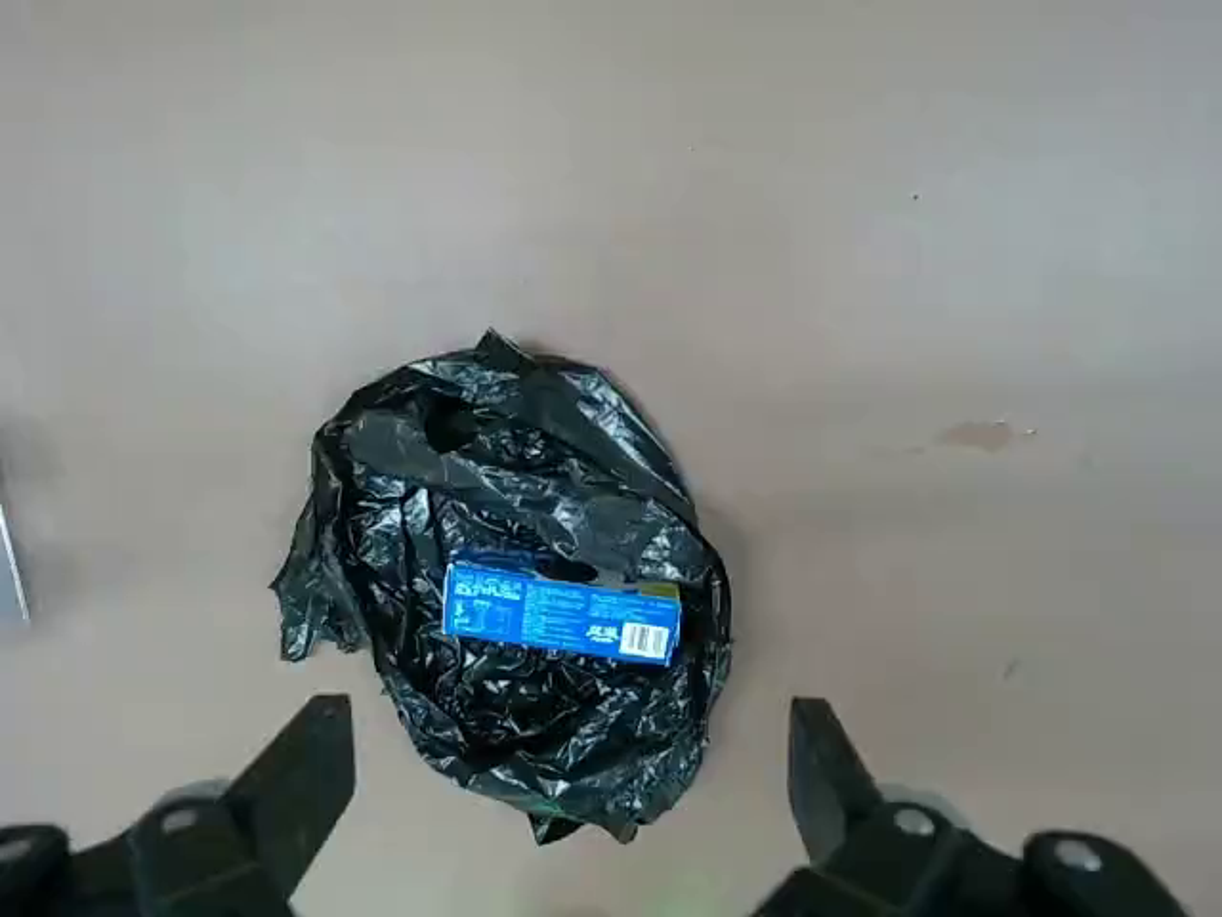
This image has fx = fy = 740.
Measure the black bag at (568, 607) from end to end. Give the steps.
Real size ≈ 36.9 cm
Endpoints: (324, 427), (710, 711)
Size in the image = √((710 − 324)² + (711 − 427)²) = 479 px
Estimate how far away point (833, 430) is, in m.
0.590
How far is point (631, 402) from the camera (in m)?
0.585
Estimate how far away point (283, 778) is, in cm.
11.2
